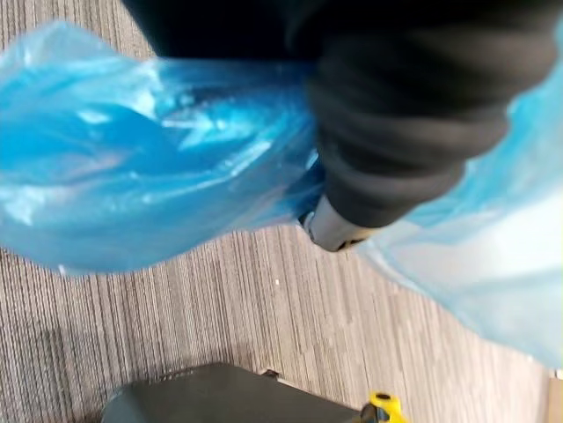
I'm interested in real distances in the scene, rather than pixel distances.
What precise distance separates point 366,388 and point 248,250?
28.60 inches

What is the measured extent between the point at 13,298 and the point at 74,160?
516mm

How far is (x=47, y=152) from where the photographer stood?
6.9cm

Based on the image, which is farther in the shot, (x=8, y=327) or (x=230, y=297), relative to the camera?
(x=230, y=297)

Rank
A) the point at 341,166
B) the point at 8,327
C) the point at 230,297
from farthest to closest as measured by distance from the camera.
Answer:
the point at 230,297
the point at 8,327
the point at 341,166

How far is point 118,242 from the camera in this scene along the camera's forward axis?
8.1cm

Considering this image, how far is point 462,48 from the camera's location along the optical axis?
42 millimetres

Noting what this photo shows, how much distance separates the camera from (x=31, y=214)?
7.1 cm

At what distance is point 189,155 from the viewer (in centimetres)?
7.1

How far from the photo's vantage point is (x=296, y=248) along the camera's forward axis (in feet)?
2.70

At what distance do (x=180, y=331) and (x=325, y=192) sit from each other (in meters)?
0.59

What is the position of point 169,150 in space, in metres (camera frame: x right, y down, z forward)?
(-0.032, -0.018, 0.070)

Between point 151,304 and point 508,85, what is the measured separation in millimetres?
611

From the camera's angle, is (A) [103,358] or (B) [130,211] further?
(A) [103,358]

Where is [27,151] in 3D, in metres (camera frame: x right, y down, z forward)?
(-0.069, -0.018, 0.069)

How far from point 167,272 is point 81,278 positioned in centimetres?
14.5

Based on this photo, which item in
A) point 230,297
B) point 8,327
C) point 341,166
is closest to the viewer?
point 341,166

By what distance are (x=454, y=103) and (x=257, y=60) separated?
0.05 metres

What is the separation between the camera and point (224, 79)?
0.07 m

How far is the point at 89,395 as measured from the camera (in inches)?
17.63

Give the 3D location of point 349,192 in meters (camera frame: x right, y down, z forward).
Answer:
(0.016, -0.007, 0.069)

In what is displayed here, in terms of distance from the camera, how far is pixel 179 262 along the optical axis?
57.8 cm

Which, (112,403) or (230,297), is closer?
(112,403)
